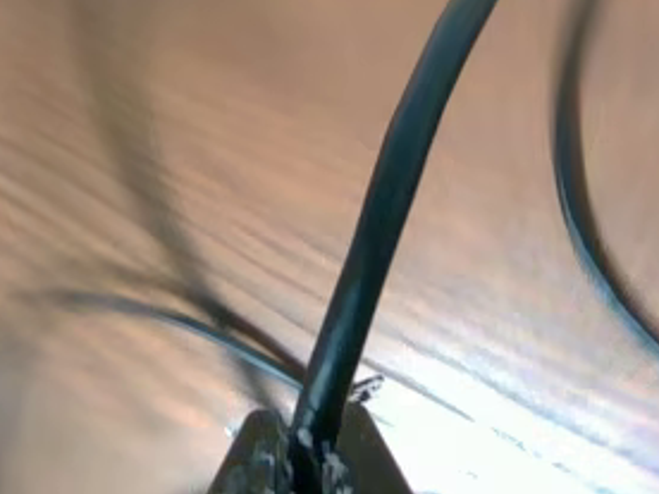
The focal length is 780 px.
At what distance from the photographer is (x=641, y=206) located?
0.227 metres

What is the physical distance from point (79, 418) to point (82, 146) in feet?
0.388

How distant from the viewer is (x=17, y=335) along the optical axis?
354 millimetres

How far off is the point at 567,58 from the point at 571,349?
8.8 cm

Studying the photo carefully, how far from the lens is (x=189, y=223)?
0.999 feet

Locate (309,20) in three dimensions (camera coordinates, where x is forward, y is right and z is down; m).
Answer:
(0.277, -0.008, -0.082)

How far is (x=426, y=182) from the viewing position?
25.8cm

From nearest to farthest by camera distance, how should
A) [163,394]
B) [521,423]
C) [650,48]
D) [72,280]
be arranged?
[650,48] < [521,423] < [163,394] < [72,280]

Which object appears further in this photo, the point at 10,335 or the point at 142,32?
the point at 10,335

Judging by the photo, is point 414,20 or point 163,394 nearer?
point 414,20

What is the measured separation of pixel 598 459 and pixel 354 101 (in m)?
0.138

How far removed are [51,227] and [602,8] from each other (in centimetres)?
24.3

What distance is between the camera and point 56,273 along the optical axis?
34.1 cm

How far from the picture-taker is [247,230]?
0.292 meters

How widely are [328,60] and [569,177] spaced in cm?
9.3

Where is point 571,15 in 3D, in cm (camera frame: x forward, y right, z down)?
(23.4, 7.3, -7.0)

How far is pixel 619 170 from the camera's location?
0.753 feet

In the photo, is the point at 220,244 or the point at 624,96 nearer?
the point at 624,96

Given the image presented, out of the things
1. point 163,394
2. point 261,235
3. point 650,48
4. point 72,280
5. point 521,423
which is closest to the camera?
point 650,48

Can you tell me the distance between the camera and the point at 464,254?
252 millimetres

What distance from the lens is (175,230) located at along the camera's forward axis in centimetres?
30.8

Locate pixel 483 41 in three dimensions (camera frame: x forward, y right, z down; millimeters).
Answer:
(248, 49, -66)

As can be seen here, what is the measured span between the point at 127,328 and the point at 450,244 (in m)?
0.144
